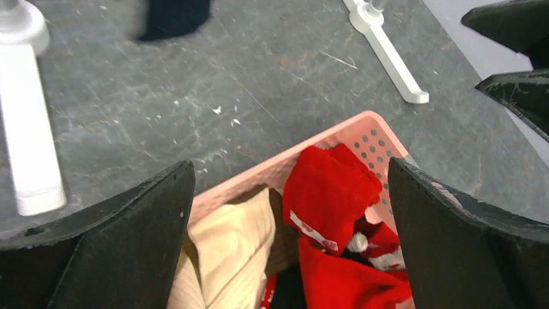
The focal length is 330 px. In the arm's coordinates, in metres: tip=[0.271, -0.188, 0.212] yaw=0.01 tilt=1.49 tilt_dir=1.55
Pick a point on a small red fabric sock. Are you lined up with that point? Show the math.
Small red fabric sock: at (331, 191)
Where the gripper would land, going straight down: (208, 255)
Gap right in the image ~ 0.082 m
Gap up in the image ~ 0.043 m
Image right, in the arm's axes = (cos(yaw), sin(yaw)) = (cos(0.01), sin(0.01)) = (1.000, 0.010)
Image up, in the arm's axes = (-sin(yaw), cos(yaw)) = (-0.010, 1.000)
Move = gap right * image right + gap up * image up = 0.082 * (1.000, 0.010) + 0.043 * (-0.010, 1.000) = (0.082, 0.044) m
Target = tip + move = (0.271, -0.188) + (0.082, 0.044) = (0.353, -0.144) m
Length of the move = sqrt(0.082**2 + 0.044**2) = 0.093 m
Lined up (within 0.02 m)? 0.093 >= 0.02, so no
